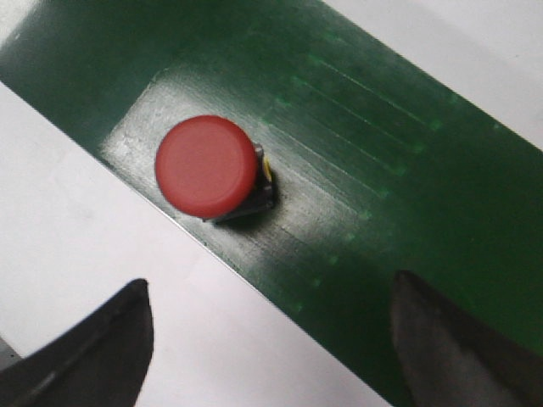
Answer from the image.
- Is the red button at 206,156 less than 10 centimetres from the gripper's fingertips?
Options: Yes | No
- Yes
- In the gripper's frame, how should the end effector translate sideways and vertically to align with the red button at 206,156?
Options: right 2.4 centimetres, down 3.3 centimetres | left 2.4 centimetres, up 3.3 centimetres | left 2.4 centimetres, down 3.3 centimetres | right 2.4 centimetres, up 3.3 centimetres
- left 2.4 centimetres, up 3.3 centimetres
